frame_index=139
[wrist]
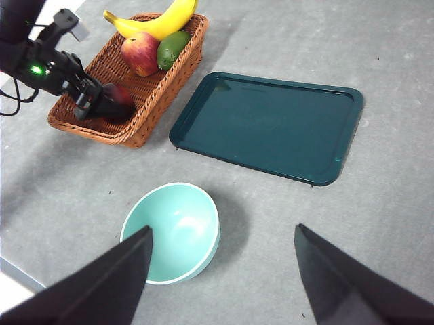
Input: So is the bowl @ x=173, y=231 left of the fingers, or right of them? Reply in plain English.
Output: The bowl @ x=173, y=231? left.
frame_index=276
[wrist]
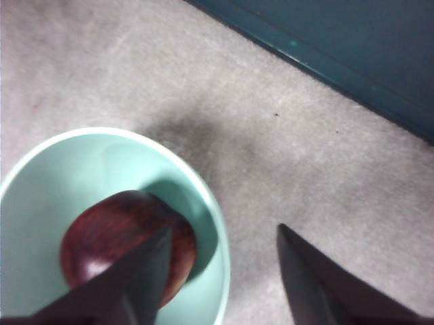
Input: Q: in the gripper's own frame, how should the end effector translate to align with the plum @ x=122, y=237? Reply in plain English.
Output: Roughly 44 millimetres left and 7 millimetres down.
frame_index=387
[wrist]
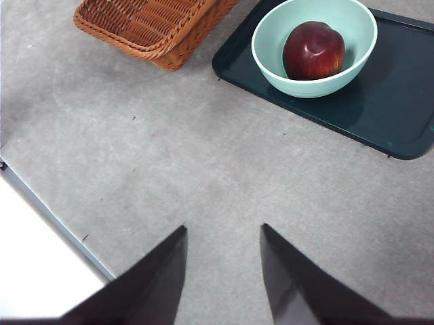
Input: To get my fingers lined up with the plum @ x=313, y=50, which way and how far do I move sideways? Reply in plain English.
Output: From here, 89 millimetres right.
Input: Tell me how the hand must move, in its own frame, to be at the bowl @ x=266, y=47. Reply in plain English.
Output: It needs 49 millimetres right, 67 millimetres up and 258 millimetres forward.
